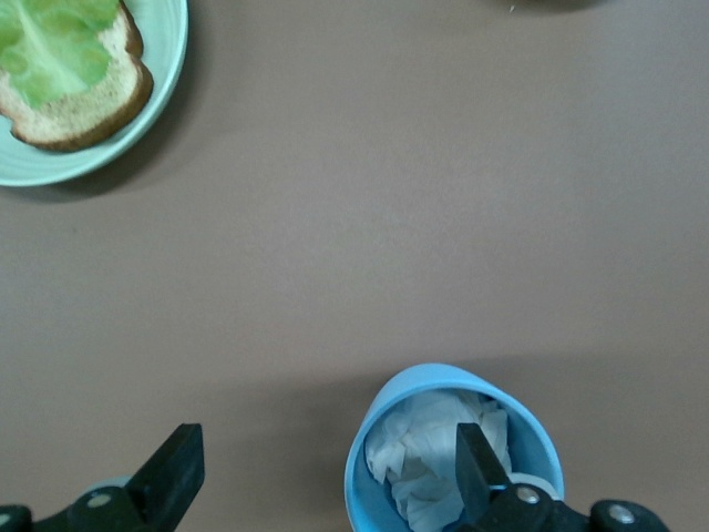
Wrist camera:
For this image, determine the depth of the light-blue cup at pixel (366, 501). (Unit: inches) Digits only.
7
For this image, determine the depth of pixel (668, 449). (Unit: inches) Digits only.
10
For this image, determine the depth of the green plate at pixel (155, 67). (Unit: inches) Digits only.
11
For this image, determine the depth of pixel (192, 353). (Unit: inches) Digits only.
11
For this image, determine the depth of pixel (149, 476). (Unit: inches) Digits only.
5
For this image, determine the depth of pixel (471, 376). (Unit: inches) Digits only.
8
